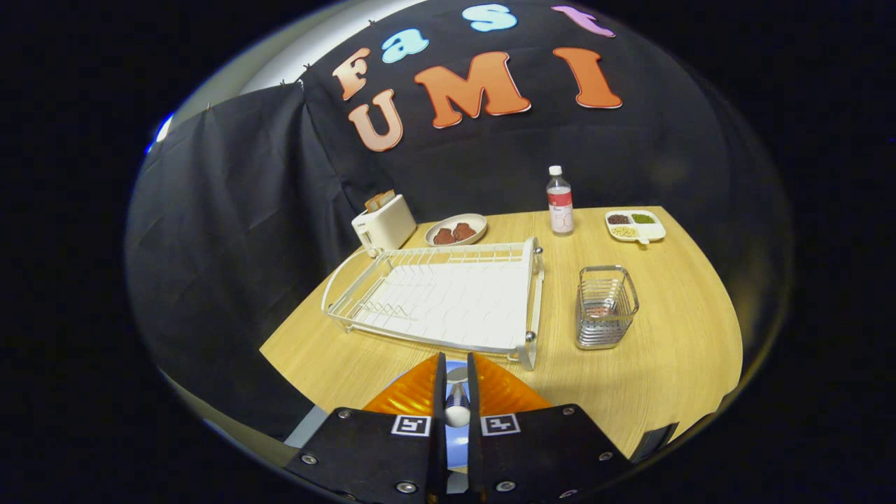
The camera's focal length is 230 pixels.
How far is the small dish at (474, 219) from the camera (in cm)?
69.4
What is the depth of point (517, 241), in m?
0.538
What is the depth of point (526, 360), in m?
0.223
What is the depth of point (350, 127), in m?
0.750
